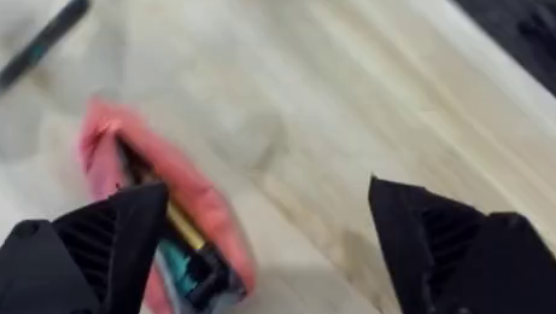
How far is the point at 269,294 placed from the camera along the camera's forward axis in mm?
437

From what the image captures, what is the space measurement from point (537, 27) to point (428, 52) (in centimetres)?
121.5

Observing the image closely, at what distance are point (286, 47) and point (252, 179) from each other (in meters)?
0.153

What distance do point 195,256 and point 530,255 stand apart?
32.3cm

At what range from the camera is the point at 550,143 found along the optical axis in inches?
19.64

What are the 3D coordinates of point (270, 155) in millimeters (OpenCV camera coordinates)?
(-8, -2, 467)

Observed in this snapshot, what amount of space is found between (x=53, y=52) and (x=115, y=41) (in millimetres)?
66

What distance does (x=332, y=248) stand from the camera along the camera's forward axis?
17.80 inches

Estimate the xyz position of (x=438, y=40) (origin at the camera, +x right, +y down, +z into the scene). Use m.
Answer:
(0.183, -0.134, 0.512)

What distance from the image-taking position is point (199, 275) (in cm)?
40.8

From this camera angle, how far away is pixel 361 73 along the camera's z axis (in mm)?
495

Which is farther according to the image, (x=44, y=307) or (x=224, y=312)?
(x=224, y=312)

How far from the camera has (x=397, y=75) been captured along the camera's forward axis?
49.9 centimetres

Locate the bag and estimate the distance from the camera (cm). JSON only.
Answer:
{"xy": [205, 201], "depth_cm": 37.9}

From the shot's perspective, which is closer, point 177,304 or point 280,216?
point 177,304

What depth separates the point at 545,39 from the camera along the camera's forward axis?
147.0cm

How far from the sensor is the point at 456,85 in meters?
0.503

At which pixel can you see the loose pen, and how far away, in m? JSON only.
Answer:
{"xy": [44, 39], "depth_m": 0.464}

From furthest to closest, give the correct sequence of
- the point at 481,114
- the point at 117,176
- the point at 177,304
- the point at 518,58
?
the point at 518,58 > the point at 481,114 > the point at 177,304 > the point at 117,176
